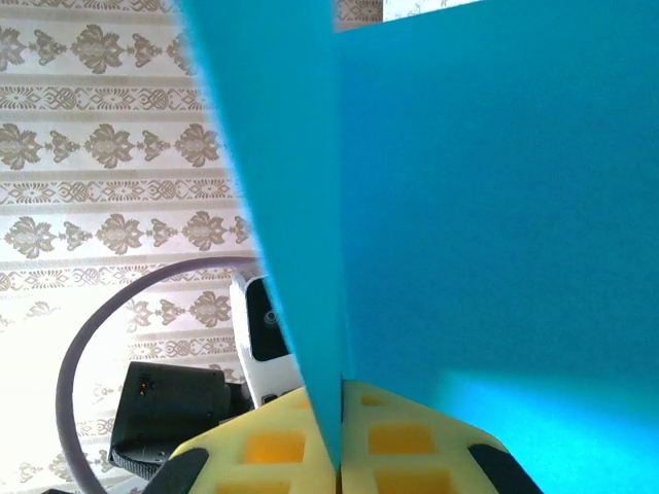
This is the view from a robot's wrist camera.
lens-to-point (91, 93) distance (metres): 0.61
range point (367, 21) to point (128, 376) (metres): 0.63
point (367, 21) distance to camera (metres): 0.65
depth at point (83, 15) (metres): 0.59
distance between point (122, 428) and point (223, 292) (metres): 0.51
